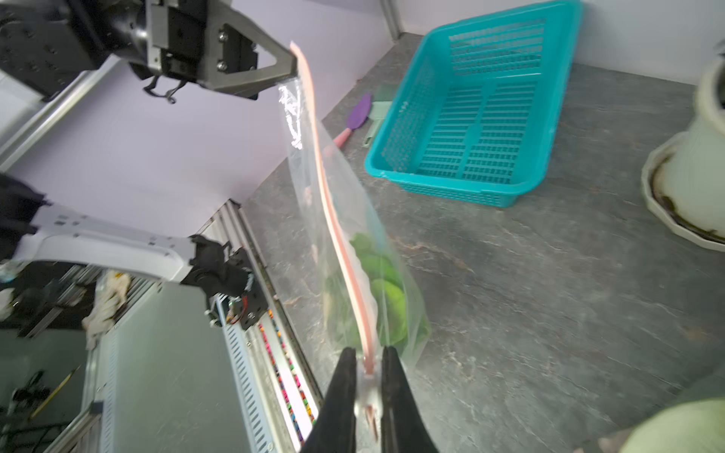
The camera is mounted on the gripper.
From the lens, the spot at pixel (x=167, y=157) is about 65.0 cm away.
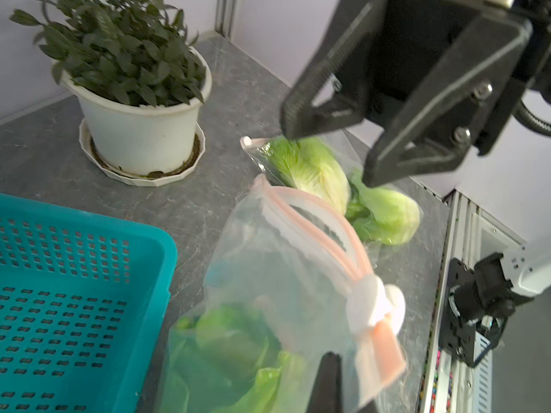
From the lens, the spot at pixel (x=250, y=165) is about 56.5 cm away.
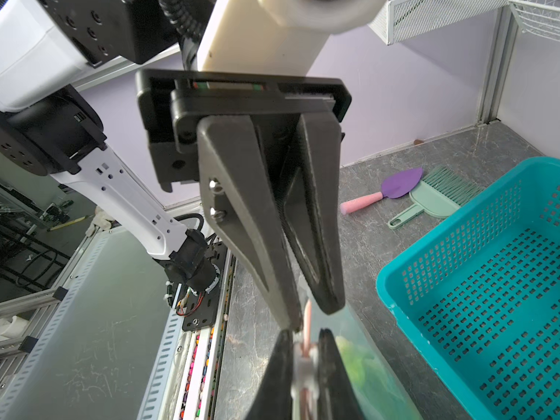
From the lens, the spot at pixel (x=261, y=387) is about 6.8 cm away.
